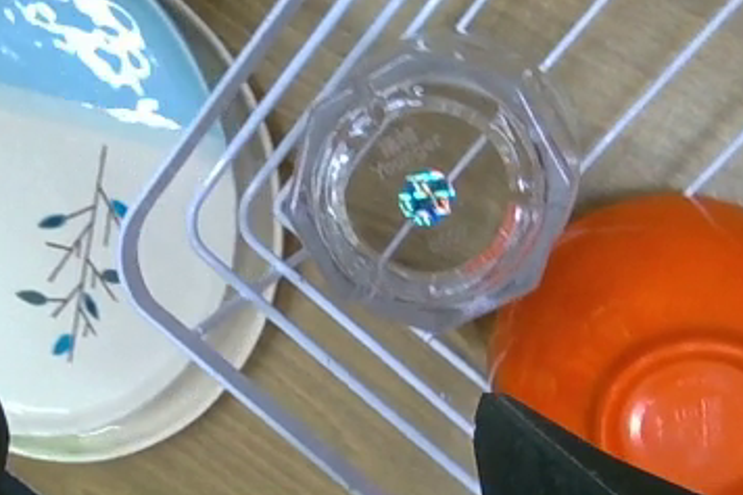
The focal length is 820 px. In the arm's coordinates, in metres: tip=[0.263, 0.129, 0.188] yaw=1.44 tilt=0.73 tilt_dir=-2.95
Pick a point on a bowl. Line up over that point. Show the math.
Bowl: pixel (685, 333)
Spot straight below the gripper: (378, 274)
Error right in the image ≈ 0.094 m
Error up in the image ≈ -0.002 m
Image right, in the arm's axes = (cos(yaw), sin(yaw)) = (cos(1.44), sin(1.44)) = (0.130, 0.991)
Image up, in the arm's axes = (-sin(yaw), cos(yaw)) = (-0.991, 0.130)
Move = error right × image right + error up × image up = 0.094 × (0.130, 0.991) + (-0.002) × (-0.991, 0.130) = (0.014, 0.093) m
Target = tip + move = (0.263, 0.129) + (0.014, 0.093) = (0.277, 0.222) m
Distance to move = √(0.014² + 0.093²) = 0.094 m
Already lined up (within 0.02 m)? 0.094 ≥ 0.02, so no
